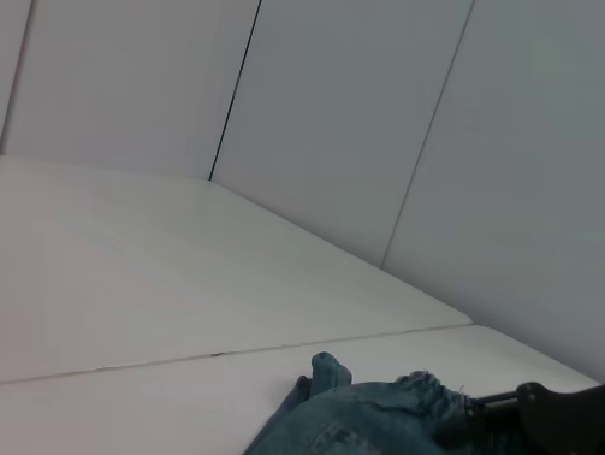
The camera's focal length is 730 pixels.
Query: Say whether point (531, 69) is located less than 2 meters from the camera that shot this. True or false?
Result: True
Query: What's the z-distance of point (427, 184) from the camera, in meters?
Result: Estimated at 1.076 meters.
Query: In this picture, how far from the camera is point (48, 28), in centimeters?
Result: Its depth is about 101.5 centimeters.
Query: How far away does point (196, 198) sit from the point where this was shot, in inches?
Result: Close to 46.2 inches.
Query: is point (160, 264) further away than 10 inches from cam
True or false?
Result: True
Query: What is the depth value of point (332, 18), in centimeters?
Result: The depth is 118.2 centimeters.
